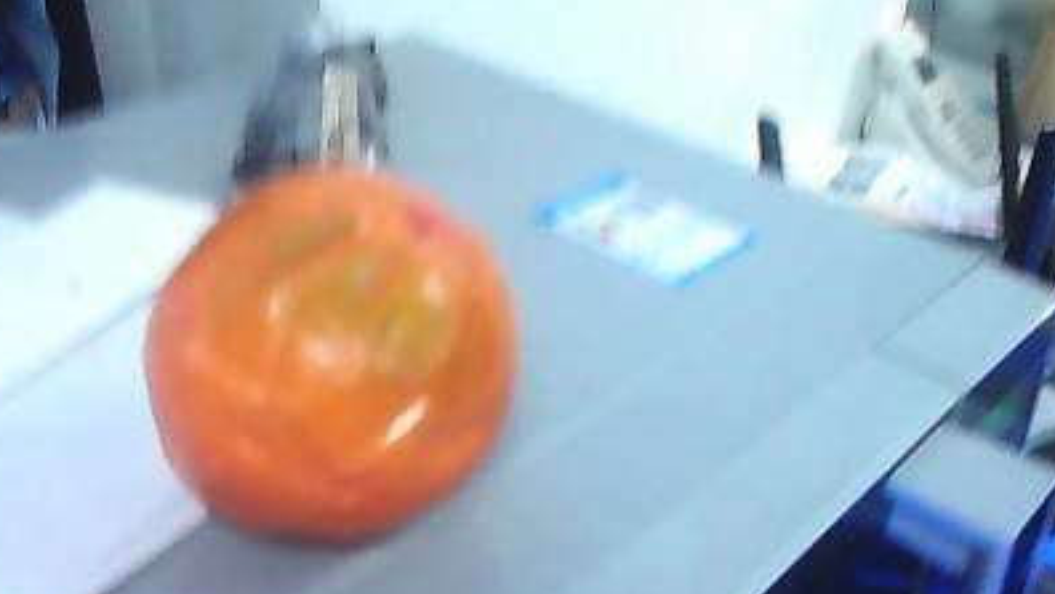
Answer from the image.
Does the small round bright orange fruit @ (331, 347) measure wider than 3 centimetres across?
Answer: Yes
